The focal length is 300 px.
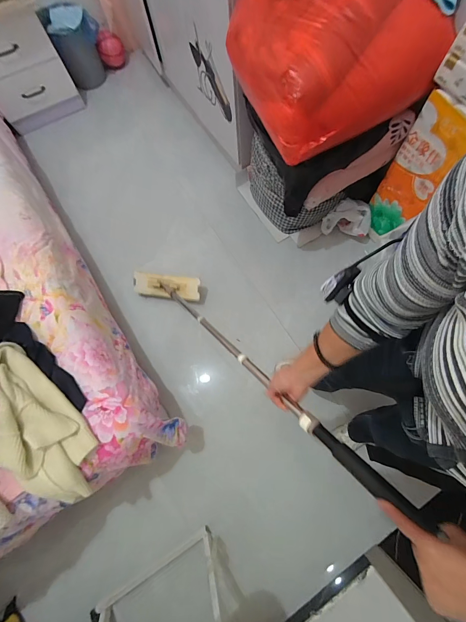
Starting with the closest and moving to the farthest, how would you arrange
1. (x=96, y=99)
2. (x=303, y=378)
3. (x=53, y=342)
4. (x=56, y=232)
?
1. (x=303, y=378)
2. (x=53, y=342)
3. (x=56, y=232)
4. (x=96, y=99)

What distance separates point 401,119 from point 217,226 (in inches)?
36.39

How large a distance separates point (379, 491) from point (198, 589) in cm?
99.4

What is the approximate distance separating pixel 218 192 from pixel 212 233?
0.809 ft

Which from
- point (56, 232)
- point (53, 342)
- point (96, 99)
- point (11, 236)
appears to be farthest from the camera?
point (96, 99)

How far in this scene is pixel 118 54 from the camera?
1.863 meters

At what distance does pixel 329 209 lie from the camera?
1.428 m

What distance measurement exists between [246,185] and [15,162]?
0.999 metres

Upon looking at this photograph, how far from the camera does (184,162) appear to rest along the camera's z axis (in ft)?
6.154

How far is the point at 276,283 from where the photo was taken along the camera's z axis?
58.51 inches

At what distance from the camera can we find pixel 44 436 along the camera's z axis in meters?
0.820

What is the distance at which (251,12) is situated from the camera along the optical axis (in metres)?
0.864

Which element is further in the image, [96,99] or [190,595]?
[96,99]

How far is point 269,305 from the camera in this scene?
146.2 centimetres

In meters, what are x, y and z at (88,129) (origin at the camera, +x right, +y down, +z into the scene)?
(-0.776, -0.981, 1.799)

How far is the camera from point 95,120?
1.786 meters

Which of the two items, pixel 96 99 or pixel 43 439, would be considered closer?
pixel 43 439

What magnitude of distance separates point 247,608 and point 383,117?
1.728 meters

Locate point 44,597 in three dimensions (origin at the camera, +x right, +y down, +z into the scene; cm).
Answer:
(-68.5, 105.7, 111.0)

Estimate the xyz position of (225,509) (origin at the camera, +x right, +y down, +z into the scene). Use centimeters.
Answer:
(-2.4, 81.3, 117.9)

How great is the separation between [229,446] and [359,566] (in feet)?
2.127

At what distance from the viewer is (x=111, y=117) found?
5.892 ft

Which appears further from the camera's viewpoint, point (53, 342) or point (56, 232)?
point (56, 232)
